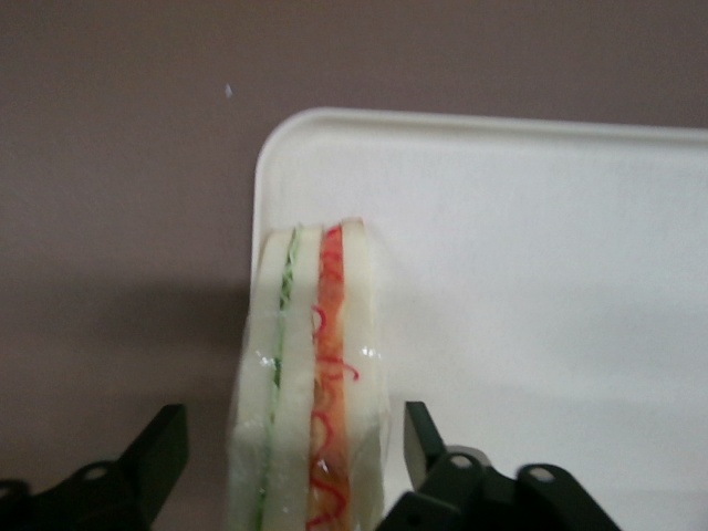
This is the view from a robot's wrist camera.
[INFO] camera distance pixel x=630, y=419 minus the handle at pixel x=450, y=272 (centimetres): not in this picture
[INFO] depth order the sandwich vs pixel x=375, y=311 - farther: pixel x=375, y=311
